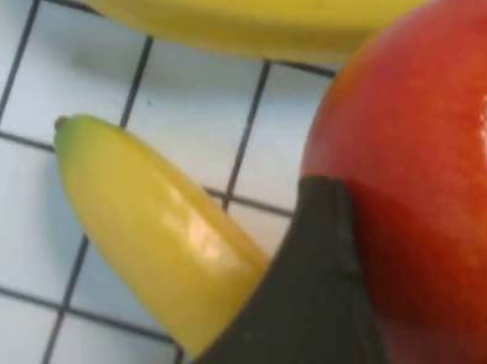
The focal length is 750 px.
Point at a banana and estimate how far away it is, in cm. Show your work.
Pixel: (164, 234)
Edge pixels: (107, 259), (188, 179)
Apparent span = sqrt((188 - 107)**2 + (259 - 179)**2) = 114 px
True span ~ 3.2 cm
Depth = focal length * true span / apparent span = 750 * 3.2 / 114 = 21.1 cm
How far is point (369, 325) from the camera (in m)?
0.070
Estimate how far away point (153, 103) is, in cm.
25.3
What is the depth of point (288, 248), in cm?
8.7
